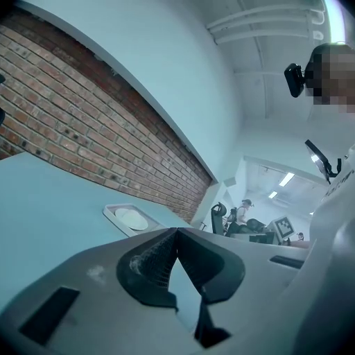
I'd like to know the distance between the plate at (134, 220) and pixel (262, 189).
5954 millimetres

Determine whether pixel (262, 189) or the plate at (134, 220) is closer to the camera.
the plate at (134, 220)

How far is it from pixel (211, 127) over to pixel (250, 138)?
1256 millimetres

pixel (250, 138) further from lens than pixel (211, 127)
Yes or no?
yes

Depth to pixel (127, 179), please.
770 millimetres

